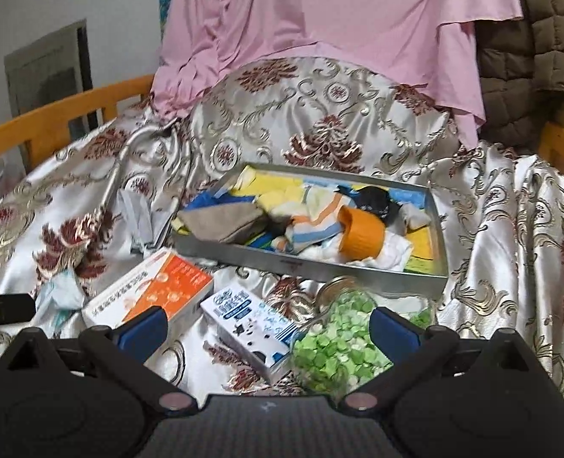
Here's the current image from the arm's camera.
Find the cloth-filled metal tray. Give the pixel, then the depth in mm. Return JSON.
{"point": [308, 265], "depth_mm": 353}
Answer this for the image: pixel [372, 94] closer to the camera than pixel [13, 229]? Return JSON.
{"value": false}
